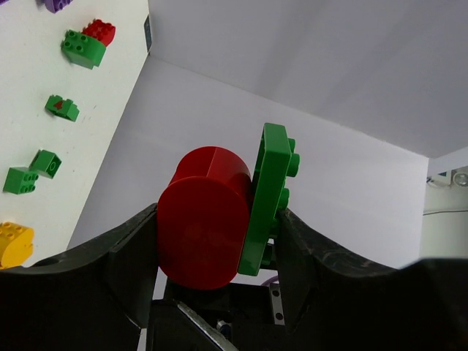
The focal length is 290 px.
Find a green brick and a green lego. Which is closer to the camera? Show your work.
Green brick: pixel (20, 182), depth ≈ 37.0 cm
Green lego: pixel (278, 161), depth ≈ 10.8 cm
Comparison: 10.8 < 37.0
Closer to the camera: green lego
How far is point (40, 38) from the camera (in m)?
0.345
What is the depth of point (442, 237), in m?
1.691
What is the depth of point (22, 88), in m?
0.342
